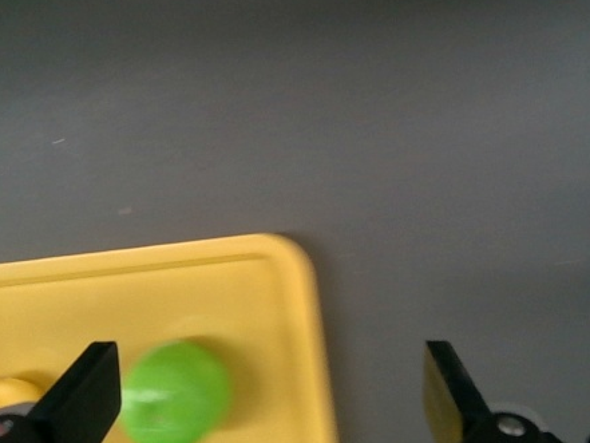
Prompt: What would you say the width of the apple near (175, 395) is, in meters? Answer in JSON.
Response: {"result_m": 0.078}

